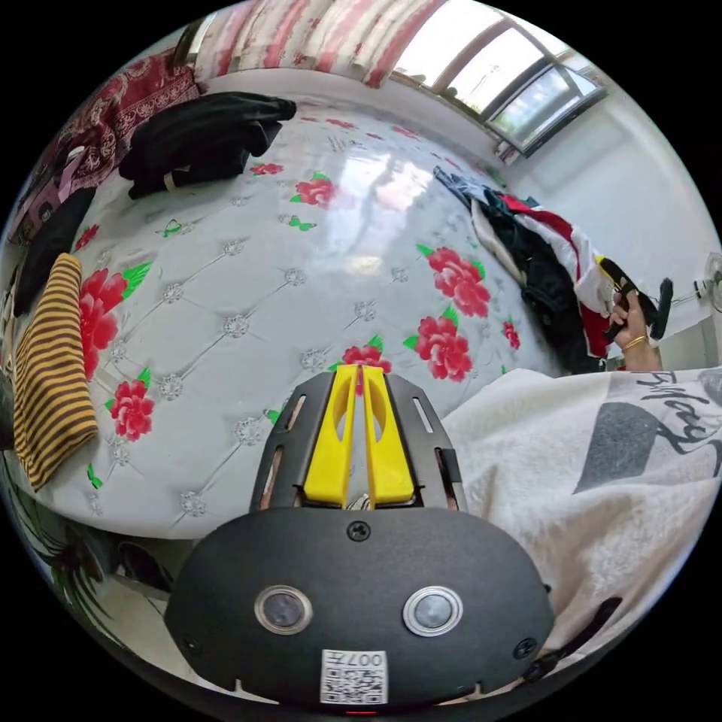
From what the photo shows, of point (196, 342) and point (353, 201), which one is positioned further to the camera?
point (353, 201)

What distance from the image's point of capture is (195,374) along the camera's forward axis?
29.6cm

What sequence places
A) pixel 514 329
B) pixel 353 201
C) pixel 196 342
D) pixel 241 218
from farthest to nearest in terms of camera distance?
pixel 514 329
pixel 353 201
pixel 241 218
pixel 196 342

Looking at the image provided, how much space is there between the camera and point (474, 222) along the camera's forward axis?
0.828 m

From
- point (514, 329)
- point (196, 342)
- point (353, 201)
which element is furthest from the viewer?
point (514, 329)

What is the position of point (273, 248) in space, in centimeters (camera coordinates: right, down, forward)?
(-20.6, -26.7, 40.8)

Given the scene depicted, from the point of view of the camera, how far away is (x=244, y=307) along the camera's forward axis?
1.171ft

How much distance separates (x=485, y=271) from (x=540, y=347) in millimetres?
430

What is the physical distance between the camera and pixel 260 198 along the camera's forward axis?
433 mm

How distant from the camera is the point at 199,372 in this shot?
0.300 metres

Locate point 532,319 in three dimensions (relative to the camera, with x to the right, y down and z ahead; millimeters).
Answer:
(795, -224, 796)

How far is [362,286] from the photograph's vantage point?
1.519ft

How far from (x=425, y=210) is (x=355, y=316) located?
2.065ft

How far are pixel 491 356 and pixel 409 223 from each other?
1.677ft

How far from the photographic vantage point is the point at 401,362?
1.487 feet

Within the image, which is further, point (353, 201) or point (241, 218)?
point (353, 201)

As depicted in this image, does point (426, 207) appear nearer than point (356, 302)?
No

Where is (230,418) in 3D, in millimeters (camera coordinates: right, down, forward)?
(-222, 86, 303)

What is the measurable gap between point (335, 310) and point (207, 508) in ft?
1.446

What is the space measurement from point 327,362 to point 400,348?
167 millimetres

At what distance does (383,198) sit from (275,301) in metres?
0.578

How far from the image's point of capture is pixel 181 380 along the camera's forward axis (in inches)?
11.17

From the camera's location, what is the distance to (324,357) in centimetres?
39.2
